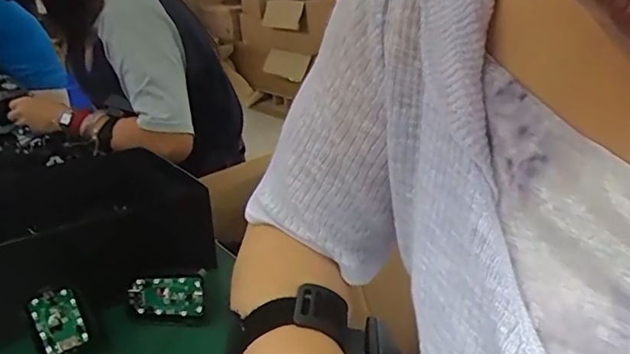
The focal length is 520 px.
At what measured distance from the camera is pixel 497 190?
198 mm

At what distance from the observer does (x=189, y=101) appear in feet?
2.960

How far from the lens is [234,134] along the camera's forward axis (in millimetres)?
1077

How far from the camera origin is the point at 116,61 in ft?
2.738

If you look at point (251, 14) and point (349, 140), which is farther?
point (251, 14)

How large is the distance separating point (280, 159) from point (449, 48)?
153 millimetres

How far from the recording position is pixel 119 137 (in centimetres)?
85.3

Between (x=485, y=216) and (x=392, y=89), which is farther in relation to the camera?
(x=392, y=89)

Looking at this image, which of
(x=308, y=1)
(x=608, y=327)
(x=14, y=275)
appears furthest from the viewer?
(x=308, y=1)

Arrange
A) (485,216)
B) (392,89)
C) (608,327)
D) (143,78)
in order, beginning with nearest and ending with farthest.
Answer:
1. (608,327)
2. (485,216)
3. (392,89)
4. (143,78)

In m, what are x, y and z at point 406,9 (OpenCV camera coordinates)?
(0.041, -0.075, 0.233)

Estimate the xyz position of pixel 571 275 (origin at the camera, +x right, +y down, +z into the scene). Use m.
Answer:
(0.087, 0.034, 0.177)

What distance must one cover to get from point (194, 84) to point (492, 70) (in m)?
0.779

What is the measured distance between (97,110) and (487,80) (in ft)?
2.682

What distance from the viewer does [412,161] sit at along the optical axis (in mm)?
255

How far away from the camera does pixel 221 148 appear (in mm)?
1035

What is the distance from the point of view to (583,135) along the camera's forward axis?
0.172 metres

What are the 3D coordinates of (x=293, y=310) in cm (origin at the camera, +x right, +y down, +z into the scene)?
(-1.2, 7.4, 28.9)

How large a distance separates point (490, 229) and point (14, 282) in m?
0.365

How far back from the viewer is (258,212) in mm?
343

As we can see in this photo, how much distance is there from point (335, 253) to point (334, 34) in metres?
0.127

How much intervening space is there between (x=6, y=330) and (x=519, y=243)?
38.6 cm

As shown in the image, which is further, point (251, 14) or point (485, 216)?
point (251, 14)
